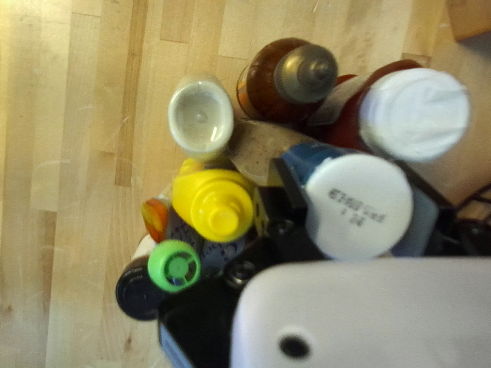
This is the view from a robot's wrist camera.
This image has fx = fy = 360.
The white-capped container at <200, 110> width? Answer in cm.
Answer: 3.9 cm
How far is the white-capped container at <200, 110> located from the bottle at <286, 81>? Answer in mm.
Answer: 52 mm
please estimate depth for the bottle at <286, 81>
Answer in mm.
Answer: 195 mm
